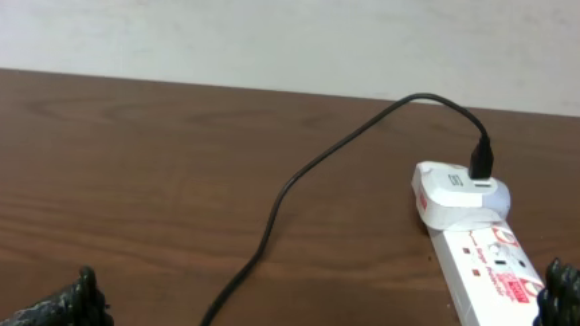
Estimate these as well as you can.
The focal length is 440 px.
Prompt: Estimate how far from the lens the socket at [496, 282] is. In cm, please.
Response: 29.9 cm.

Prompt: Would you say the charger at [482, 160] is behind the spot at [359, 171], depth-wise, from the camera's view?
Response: No

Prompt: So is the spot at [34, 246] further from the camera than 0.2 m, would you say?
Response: Yes

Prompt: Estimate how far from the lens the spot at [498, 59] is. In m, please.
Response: Close to 0.584 m.

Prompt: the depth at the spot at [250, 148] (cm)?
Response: Close to 49.3 cm.

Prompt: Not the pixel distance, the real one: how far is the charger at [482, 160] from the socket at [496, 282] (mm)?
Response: Best guess: 96 mm.

